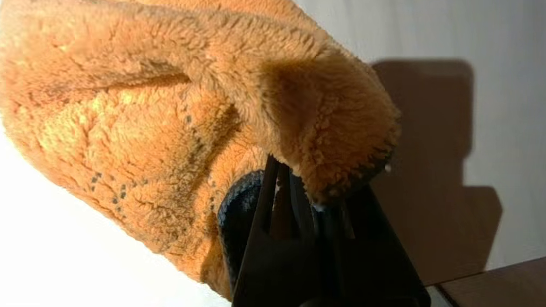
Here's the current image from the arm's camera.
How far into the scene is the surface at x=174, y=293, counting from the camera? 17.6 cm
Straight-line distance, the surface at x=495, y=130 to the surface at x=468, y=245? 5.8 cm
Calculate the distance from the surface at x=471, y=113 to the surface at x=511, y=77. 2.4 cm
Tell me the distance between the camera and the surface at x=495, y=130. 15.8 cm
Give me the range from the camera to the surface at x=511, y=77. 15.5 cm
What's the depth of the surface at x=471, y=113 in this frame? 15.8 cm
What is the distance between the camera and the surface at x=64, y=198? 17.2 cm
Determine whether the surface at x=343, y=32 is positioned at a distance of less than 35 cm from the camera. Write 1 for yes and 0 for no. 1
